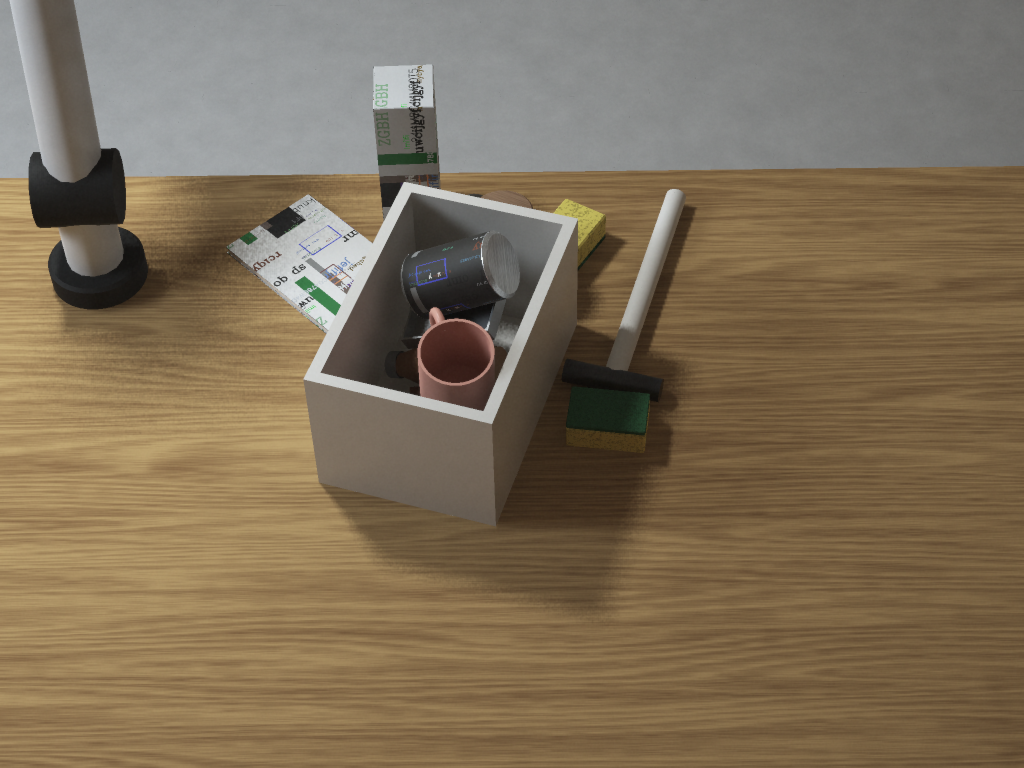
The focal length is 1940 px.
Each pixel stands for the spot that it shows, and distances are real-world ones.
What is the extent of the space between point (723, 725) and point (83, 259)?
90.7 cm

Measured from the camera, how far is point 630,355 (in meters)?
2.17

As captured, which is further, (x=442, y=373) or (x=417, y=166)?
(x=417, y=166)

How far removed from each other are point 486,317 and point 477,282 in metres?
0.06

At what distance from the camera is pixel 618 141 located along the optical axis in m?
3.34

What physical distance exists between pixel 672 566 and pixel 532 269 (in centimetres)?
38.0

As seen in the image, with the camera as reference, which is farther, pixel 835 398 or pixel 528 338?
pixel 835 398

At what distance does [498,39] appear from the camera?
352.2cm

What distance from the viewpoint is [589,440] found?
209.6cm

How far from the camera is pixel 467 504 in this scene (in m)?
2.03

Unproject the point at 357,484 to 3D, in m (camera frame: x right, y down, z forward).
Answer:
(-0.164, 0.107, 2.063)

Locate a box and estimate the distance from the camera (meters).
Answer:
(405, 129), 2.198 meters

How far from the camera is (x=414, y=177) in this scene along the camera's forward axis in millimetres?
2255

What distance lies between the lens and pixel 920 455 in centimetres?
209.4

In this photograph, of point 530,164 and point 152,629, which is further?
point 530,164

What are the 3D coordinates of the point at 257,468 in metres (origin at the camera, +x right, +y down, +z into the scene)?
(-0.275, 0.091, 2.097)

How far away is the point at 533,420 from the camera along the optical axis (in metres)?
2.11

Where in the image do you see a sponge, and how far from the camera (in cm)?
[607, 419], 208.6 cm

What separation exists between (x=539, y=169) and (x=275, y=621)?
1488 mm
